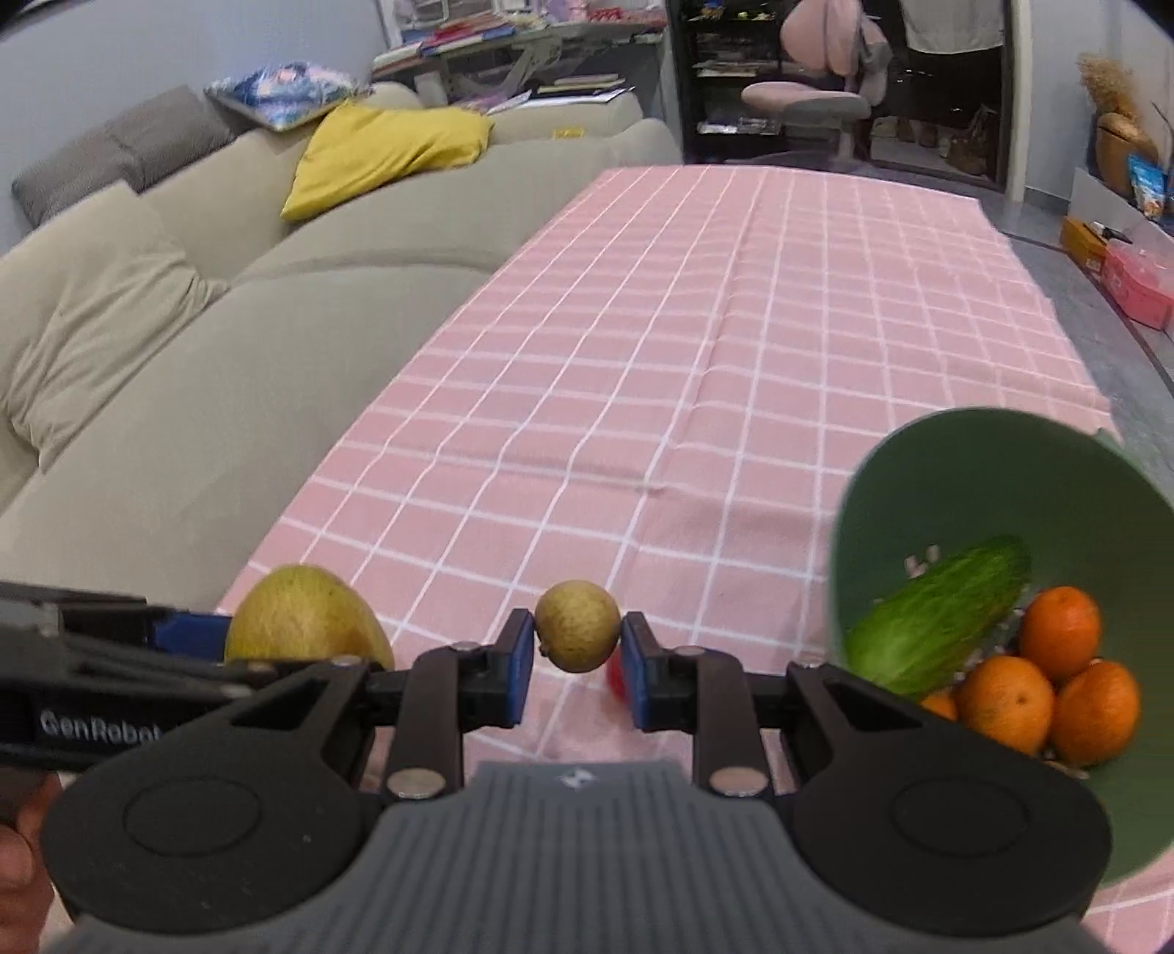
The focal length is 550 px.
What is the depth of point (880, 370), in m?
0.34
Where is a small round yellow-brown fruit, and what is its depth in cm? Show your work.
Pixel: (577, 626)
Edges: (577, 580), (577, 673)
Size in pixels = 673 − 580 = 93 px
Actual size ≈ 2.4 cm
Distance = focal length × actual size / size in pixels = 550 × 2.4 / 93 = 14.2 cm
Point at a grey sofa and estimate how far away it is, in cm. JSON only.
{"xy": [183, 353], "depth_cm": 58.3}
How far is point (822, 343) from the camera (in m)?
0.37
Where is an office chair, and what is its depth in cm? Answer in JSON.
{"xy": [815, 103], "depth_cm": 140.9}
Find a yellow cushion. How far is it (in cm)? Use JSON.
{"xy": [381, 151], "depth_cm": 95.0}
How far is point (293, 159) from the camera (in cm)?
96.7
